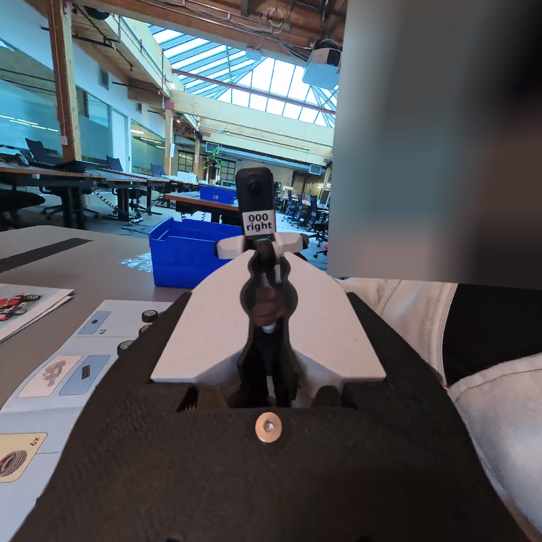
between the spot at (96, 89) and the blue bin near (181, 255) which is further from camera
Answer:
spot at (96, 89)
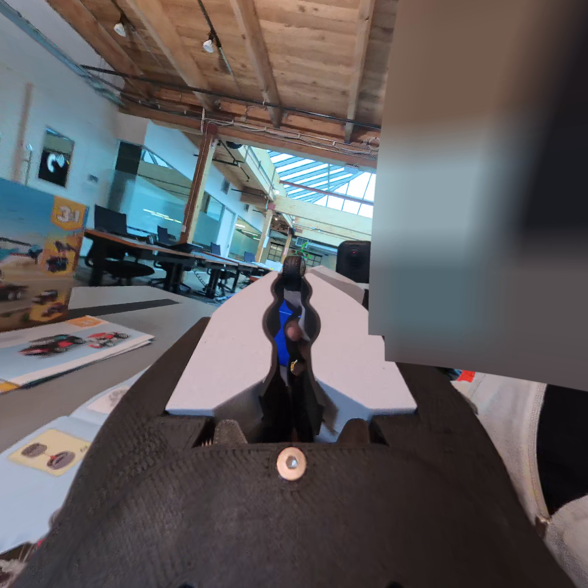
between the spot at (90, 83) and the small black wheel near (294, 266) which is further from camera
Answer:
spot at (90, 83)
